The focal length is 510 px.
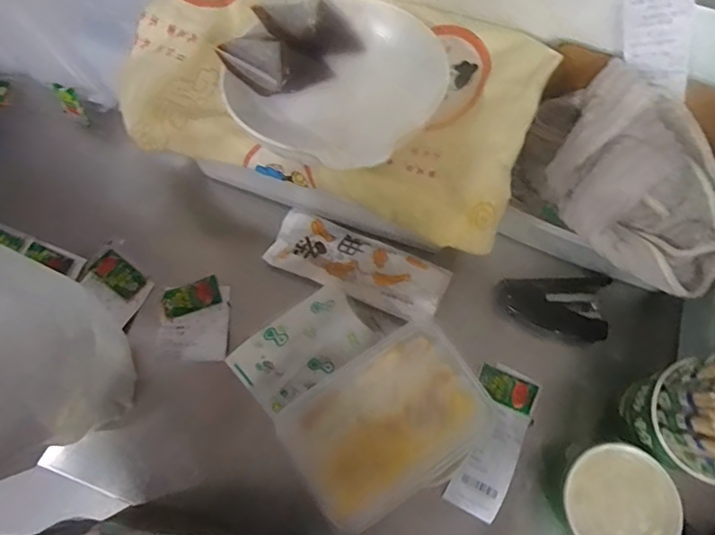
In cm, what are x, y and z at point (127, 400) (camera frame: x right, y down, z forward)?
(-25.3, 14.7, 56.3)

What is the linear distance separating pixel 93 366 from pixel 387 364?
277 millimetres

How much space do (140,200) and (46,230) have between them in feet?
0.401

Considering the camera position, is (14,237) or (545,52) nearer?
(545,52)

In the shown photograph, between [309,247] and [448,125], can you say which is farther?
[309,247]

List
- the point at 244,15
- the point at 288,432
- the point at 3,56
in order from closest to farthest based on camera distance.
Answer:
the point at 288,432
the point at 244,15
the point at 3,56

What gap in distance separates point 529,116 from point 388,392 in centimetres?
30.1

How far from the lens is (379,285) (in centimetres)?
57.5

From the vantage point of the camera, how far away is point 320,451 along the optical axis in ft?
1.423

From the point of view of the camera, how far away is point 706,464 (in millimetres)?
420

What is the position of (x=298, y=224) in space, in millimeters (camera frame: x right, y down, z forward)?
(-73, -53, 633)

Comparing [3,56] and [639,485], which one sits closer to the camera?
[639,485]

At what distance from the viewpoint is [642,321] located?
0.626 m

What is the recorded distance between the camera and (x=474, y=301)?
0.632 metres

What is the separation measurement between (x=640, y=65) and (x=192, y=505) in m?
0.639

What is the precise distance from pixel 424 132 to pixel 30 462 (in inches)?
18.12

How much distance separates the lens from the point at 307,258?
0.602 m

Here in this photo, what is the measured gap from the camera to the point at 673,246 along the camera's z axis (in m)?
0.522

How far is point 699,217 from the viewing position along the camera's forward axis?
523mm

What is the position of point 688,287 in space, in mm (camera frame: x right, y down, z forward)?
(330, 20, 510)

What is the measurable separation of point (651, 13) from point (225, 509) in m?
0.631

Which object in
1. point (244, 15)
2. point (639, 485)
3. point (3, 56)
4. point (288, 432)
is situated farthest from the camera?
point (3, 56)

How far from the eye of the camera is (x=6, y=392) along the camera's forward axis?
347 mm
